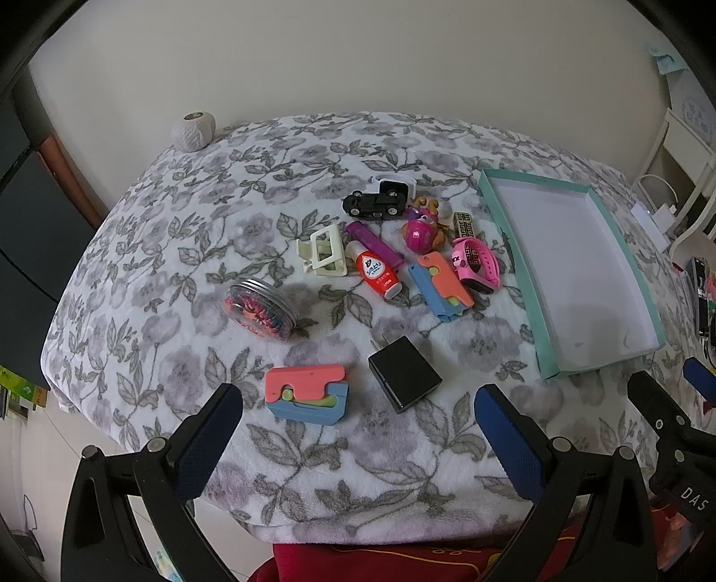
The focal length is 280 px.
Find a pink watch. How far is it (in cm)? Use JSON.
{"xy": [477, 262], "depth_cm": 27.2}
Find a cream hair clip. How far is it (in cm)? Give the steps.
Position in the image: (322, 253)
Edges: (300, 257), (343, 249)
Apparent size = sqrt((343 - 300)^2 + (257 - 249)^2) = 44 px
Physical size: about 4.6 cm
Depth = focal length * physical size / apparent size = 280 * 4.6 / 44 = 29.3 cm
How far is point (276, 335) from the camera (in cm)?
23.1
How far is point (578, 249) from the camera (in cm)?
28.8
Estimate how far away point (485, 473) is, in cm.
18.8
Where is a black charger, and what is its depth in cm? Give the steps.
Position in the image: (404, 374)
Edges: (385, 346), (421, 399)
Apparent size = sqrt((421 - 385)^2 + (399 - 346)^2) = 64 px
Physical size: about 5.2 cm
Depth = focal length * physical size / apparent size = 280 * 5.2 / 64 = 22.8 cm
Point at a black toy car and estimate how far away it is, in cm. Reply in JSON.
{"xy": [374, 203], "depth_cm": 30.9}
